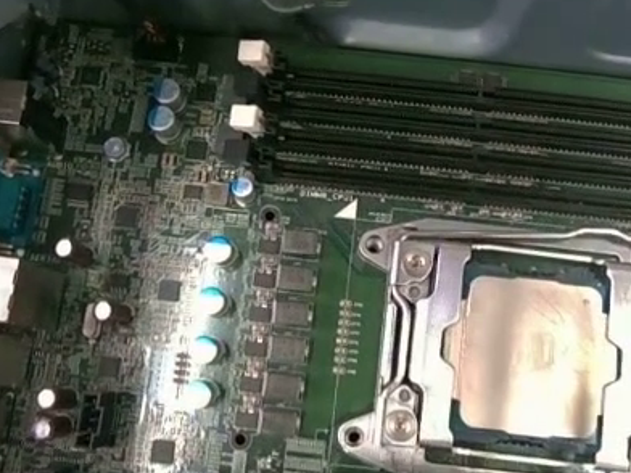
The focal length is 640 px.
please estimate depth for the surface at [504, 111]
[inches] About 7.7 inches
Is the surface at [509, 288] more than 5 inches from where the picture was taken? Yep
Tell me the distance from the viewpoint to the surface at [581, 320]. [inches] About 6.9 inches
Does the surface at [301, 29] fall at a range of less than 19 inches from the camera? Yep
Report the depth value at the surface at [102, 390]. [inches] About 7.3 inches
